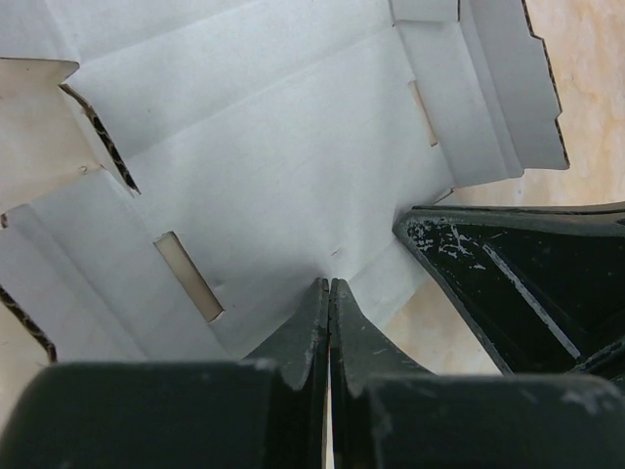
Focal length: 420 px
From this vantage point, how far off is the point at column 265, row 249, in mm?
145
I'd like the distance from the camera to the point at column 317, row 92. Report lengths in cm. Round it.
15
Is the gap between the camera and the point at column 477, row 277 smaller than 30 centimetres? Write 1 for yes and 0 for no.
1
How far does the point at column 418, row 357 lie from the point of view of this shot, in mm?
186
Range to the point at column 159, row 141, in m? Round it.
0.12
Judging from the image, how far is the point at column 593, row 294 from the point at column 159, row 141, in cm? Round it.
14
